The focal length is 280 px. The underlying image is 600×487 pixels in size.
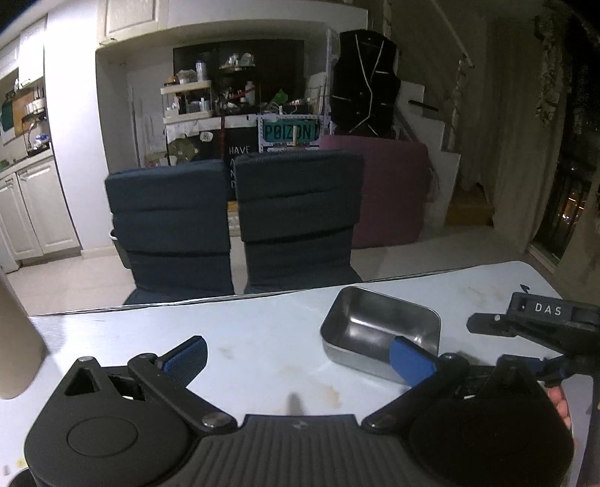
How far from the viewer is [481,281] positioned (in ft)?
1.44

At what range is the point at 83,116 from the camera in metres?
1.11

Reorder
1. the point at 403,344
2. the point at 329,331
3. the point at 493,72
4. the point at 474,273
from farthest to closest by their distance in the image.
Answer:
1. the point at 493,72
2. the point at 474,273
3. the point at 329,331
4. the point at 403,344

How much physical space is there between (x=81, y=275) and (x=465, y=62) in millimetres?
3153

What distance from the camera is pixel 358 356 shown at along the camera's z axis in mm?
275

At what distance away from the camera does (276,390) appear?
284mm

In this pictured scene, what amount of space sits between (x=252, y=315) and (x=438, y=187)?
2.10m

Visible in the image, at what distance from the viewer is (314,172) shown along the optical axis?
0.72m

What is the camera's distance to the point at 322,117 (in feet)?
4.94

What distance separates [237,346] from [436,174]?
6.869 ft

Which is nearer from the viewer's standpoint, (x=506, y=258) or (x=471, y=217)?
(x=506, y=258)

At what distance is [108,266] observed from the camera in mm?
1594

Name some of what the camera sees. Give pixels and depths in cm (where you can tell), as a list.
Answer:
- rectangular steel tray (378,329): 35.0 cm
- beige canister (15,337)
- purple seat (390,187): 163.9 cm
- white table (243,337): 34.0 cm

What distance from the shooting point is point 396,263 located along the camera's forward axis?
1731 millimetres

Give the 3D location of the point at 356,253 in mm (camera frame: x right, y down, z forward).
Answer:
(370, -137, 1798)

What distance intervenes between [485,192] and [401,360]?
2914 millimetres

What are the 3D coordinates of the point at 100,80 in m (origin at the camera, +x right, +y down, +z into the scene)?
(-1.213, -1.183, 1.055)

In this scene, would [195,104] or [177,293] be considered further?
[195,104]
